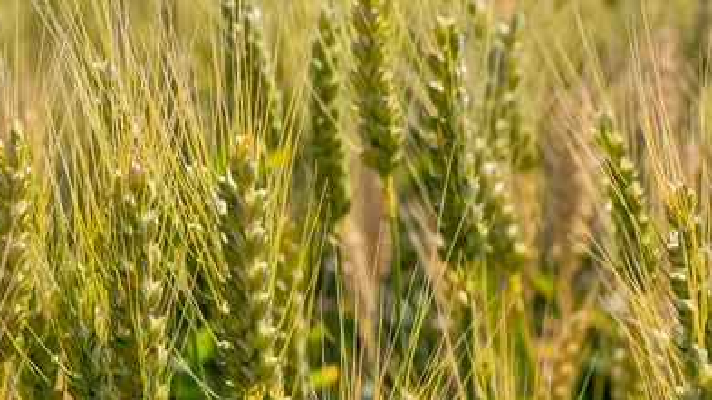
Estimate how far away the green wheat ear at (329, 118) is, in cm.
115.0
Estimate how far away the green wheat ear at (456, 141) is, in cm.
110.9
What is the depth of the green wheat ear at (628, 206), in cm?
108.1
